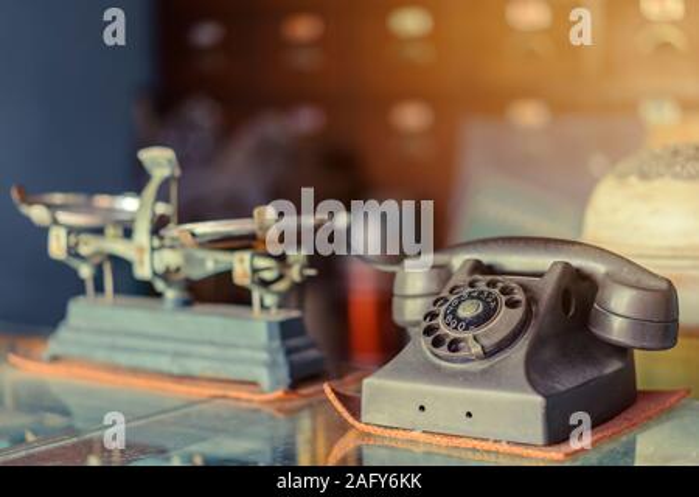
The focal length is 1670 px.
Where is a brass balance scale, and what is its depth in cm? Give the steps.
Pixel: (168, 272)
Opposite edges: (13, 198), (320, 359)
Size in the image = √((320 − 13)² + (359 − 198)²) = 347 px
Physical size ≈ 30.0 cm
Distance from the camera = focal length × physical size / size in the image = 1670 × 30.0 / 347 = 144.4 cm
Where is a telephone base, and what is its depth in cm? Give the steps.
Pixel: (490, 403)
Opposite edges: (362, 396), (632, 403)
Size in the image = √((632 − 362)² + (403 − 396)²) = 270 px
Physical size ≈ 19.7 cm
Distance from the camera = focal length × physical size / size in the image = 1670 × 19.7 / 270 = 121.8 cm
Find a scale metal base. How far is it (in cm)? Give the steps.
Pixel: (188, 340)
Opposite edges: (58, 328), (322, 356)
Size in the image = √((322 − 58)² + (356 − 328)²) = 265 px
Physical size ≈ 22.6 cm
Distance from the camera = focal length × physical size / size in the image = 1670 × 22.6 / 265 = 142.4 cm
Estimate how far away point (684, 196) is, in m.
1.427
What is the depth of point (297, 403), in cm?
135.1
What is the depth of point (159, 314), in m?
1.446
